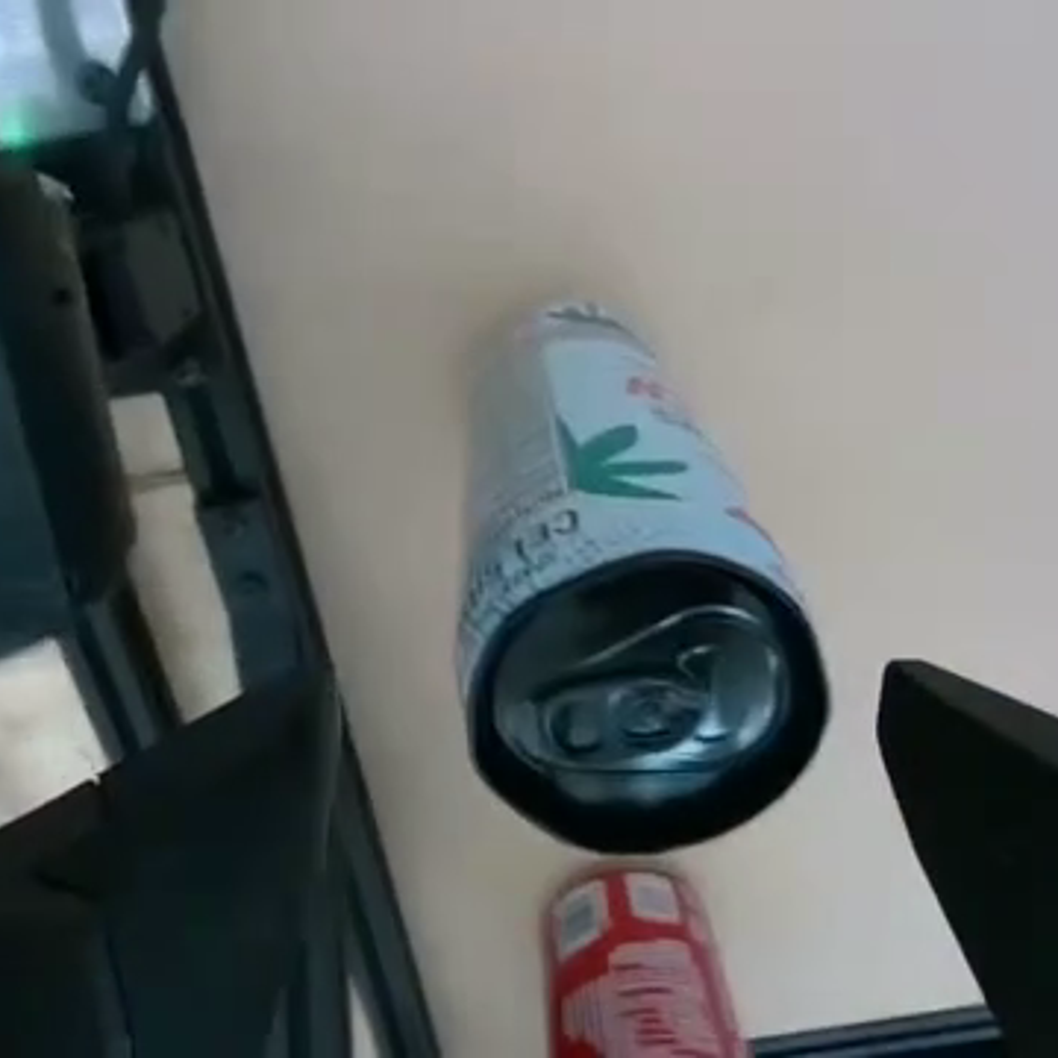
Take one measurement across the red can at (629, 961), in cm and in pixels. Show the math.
Physical size ~ 6.0 cm
Edge pixels: (548, 961), (718, 961)
Apparent size = 718 - 548 = 170 px
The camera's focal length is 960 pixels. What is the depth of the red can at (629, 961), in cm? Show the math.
Depth = focal length * physical size / apparent size = 960 * 6.0 / 170 = 33.9 cm
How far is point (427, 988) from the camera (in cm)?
39.6
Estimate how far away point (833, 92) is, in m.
0.274
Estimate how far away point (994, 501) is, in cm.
32.9
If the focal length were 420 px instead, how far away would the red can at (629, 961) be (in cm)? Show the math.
Depth = focal length * physical size / apparent size = 420 * 6.0 / 170 = 14.8 cm
